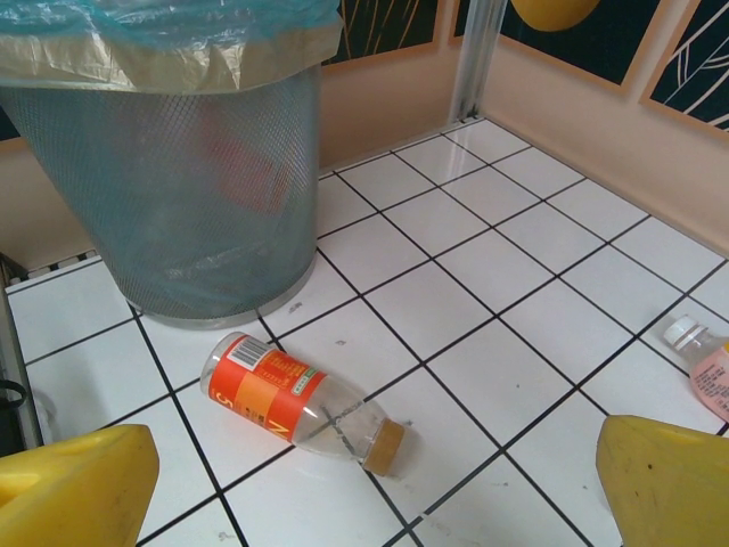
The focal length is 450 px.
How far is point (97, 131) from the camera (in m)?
0.269
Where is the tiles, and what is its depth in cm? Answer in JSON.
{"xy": [490, 296], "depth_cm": 47.8}
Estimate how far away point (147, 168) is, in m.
0.290
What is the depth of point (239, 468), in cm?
34.6
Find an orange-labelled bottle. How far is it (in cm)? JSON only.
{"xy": [296, 401], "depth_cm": 32.6}
